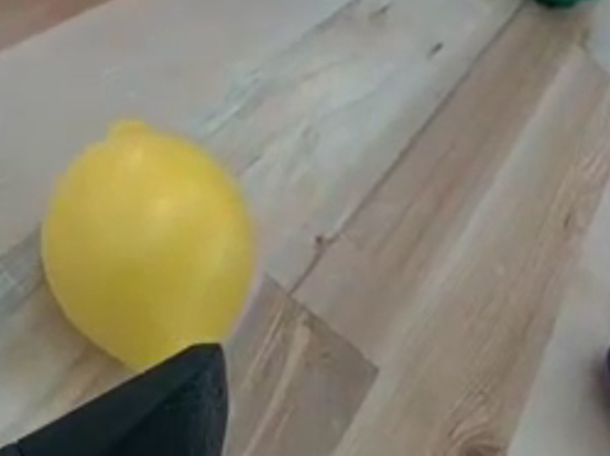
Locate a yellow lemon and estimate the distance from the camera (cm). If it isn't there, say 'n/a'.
<148, 241>, 15.3 centimeters
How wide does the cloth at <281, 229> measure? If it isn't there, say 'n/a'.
n/a
